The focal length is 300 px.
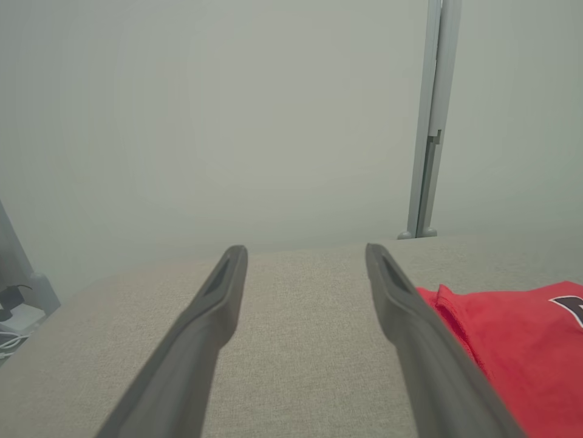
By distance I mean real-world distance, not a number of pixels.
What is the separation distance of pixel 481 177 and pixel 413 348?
2.767 ft

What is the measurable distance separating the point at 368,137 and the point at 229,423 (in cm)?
63.1

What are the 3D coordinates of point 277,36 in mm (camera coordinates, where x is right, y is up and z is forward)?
(-28, 369, 612)

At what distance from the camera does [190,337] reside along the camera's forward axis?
6.9 centimetres

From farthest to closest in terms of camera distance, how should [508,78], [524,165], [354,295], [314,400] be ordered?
[524,165]
[508,78]
[354,295]
[314,400]

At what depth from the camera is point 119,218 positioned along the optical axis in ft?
2.360

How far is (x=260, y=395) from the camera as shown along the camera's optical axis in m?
0.243

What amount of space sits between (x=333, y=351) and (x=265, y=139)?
517 millimetres

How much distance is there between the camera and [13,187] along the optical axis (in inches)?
26.40

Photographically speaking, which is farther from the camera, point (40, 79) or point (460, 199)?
point (460, 199)

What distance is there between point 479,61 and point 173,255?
2.821 ft

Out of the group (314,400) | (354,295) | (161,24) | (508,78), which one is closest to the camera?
(314,400)

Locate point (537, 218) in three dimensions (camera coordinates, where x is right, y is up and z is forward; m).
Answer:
(0.709, 0.002, 0.796)

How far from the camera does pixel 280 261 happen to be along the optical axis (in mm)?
460

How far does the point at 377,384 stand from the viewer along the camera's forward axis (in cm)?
24.1

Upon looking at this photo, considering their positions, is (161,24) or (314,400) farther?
(161,24)

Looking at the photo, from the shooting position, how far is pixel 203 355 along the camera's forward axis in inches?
2.71

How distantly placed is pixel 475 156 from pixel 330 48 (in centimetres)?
44.7

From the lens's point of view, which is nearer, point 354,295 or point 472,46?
point 354,295

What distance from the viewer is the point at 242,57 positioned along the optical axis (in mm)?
622

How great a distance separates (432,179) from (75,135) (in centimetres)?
82.9

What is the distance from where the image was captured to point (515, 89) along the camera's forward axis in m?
0.671

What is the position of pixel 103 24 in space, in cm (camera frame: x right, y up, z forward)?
(-35.5, 36.8, 58.0)
